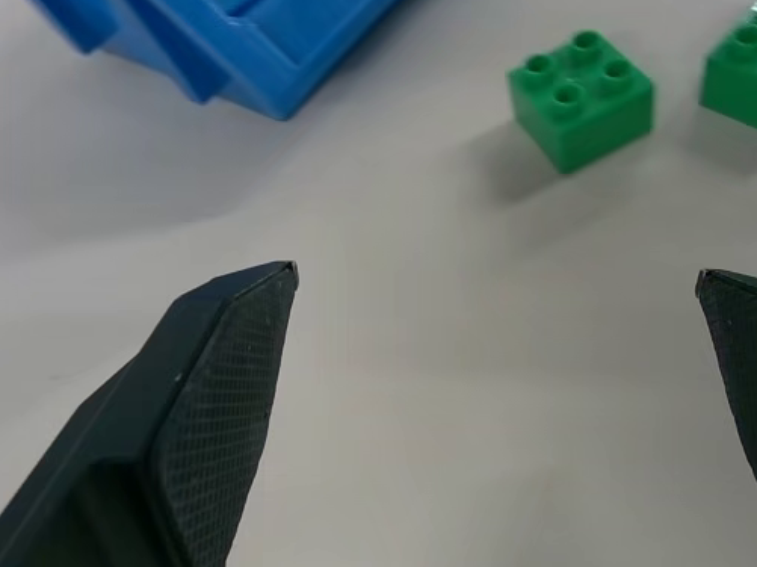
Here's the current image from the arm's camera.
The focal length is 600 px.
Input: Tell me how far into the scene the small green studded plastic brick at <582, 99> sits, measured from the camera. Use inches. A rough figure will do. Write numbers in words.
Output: Six inches
